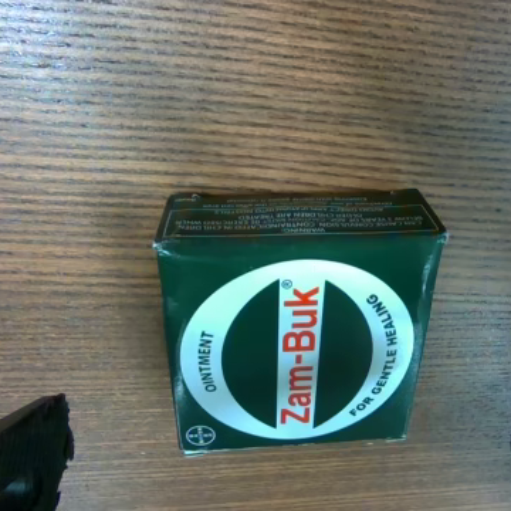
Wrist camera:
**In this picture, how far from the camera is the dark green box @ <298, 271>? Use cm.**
Approximately 9.9 centimetres

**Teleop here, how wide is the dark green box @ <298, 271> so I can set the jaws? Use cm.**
Approximately 6.1 centimetres

